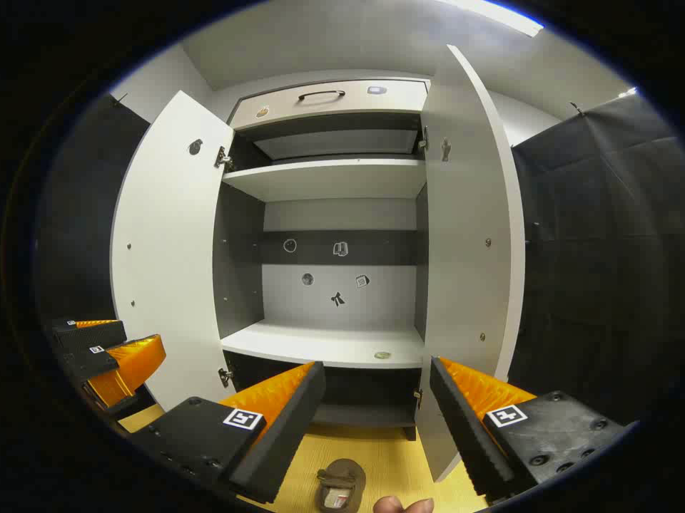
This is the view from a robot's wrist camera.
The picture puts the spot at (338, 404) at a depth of 47.7 centimeters.
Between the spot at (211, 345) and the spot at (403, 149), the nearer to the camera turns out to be the spot at (211, 345).
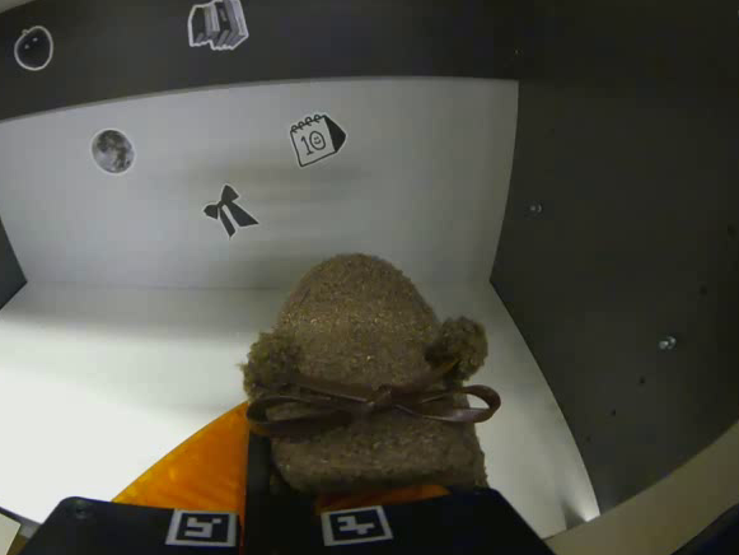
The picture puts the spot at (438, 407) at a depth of 11.8 centimeters.
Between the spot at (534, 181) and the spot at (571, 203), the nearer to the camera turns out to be the spot at (571, 203).
